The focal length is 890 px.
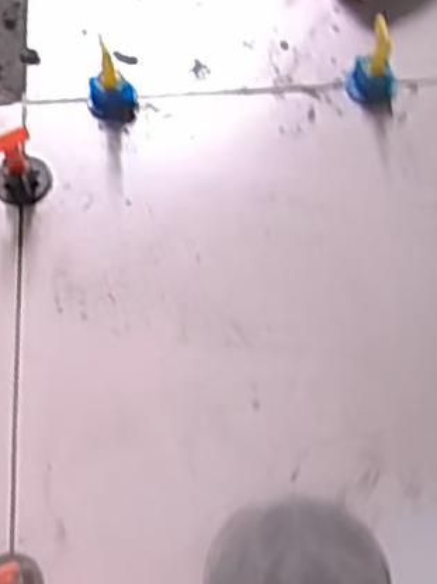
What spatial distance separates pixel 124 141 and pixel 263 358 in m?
0.170

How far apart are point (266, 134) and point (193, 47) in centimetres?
8.8

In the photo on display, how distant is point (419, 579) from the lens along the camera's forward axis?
462mm

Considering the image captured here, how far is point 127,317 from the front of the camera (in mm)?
526

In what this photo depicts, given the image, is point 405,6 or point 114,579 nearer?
point 114,579

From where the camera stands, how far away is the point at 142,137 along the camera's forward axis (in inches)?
22.62

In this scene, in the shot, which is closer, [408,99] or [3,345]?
[3,345]

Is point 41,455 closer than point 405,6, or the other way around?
point 41,455

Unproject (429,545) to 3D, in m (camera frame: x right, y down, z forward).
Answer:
(0.111, 0.133, 0.470)

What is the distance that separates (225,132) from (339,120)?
74mm

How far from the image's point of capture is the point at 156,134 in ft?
1.893

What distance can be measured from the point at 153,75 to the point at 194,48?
0.116 ft

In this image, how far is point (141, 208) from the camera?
55.2cm

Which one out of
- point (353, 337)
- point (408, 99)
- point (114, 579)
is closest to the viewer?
point (114, 579)

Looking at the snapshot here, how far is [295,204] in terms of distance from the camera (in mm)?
556

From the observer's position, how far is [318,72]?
594 millimetres

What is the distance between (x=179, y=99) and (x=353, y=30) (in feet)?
0.421

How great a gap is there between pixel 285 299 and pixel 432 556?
0.535 ft

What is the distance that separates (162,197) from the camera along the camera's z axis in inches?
21.92

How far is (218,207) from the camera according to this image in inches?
21.87

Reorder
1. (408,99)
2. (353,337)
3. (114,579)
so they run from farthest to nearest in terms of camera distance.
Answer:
(408,99) → (353,337) → (114,579)

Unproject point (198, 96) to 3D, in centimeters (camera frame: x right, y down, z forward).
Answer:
(-1.3, -13.0, 59.2)

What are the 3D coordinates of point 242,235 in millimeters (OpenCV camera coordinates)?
(15, -35, 548)
